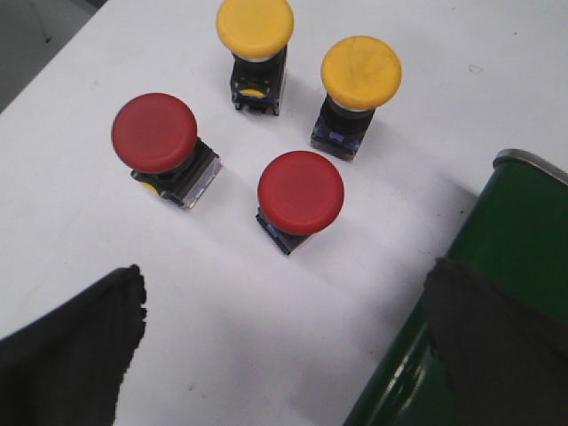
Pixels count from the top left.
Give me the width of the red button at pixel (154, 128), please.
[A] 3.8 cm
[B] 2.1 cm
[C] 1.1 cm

A

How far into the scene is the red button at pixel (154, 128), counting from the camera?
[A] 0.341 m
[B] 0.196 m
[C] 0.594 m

B

